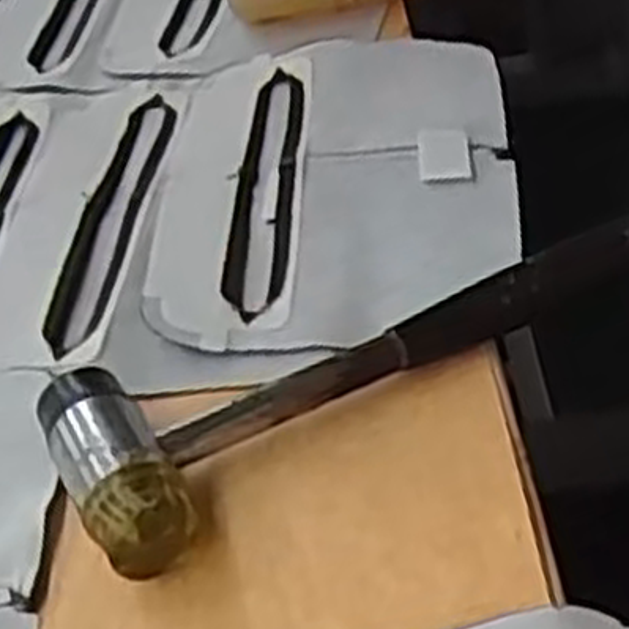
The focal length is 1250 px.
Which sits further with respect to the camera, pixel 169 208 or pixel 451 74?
pixel 451 74

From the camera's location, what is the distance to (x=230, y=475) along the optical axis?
36.9 cm

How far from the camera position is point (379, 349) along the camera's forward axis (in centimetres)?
38.3

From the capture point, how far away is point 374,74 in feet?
1.713

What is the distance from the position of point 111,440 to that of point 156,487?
0.021 meters

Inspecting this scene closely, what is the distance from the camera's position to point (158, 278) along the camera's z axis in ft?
1.421

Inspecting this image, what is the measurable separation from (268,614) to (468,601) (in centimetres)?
5.4

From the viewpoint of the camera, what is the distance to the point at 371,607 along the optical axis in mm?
326

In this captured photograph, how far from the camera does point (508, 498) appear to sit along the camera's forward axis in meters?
0.339

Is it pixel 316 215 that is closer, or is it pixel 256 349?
pixel 256 349

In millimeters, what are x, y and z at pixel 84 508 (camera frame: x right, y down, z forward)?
(-63, 53, 346)

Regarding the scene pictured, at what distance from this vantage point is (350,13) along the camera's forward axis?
572mm

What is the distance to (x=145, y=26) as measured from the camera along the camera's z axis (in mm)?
590

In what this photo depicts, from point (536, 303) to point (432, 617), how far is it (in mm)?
121

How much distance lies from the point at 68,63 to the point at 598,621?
376 mm

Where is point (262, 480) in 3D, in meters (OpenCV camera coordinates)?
(-0.015, 0.048, 0.366)

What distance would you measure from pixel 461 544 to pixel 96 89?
1.020 ft

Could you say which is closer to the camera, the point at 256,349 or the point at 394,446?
the point at 394,446

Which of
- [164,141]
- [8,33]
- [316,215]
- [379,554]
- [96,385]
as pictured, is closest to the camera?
[379,554]

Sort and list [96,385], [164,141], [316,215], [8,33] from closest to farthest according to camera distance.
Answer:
[96,385], [316,215], [164,141], [8,33]

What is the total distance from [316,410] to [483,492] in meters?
0.063

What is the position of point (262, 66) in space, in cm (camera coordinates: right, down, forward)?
(-2.2, -10.6, 54.5)

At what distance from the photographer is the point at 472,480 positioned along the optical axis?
1.152 ft
